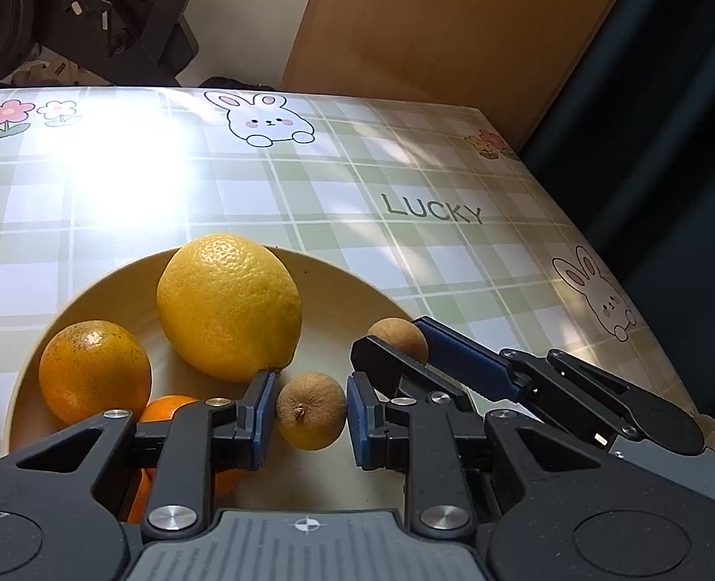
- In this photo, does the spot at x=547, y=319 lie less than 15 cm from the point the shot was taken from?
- No.
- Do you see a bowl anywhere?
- Yes.
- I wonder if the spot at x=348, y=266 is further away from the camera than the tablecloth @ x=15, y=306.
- Yes.
